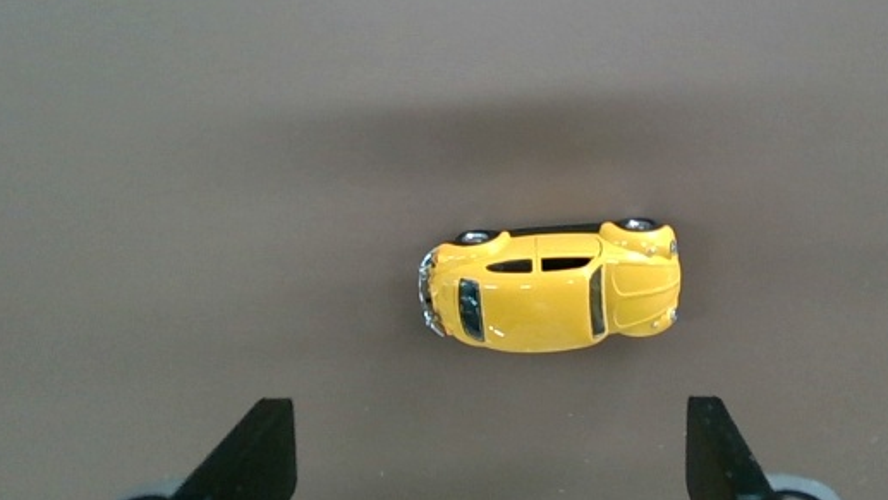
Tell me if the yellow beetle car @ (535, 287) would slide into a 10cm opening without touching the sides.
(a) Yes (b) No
a
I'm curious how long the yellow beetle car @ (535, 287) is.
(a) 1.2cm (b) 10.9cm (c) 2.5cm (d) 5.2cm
b
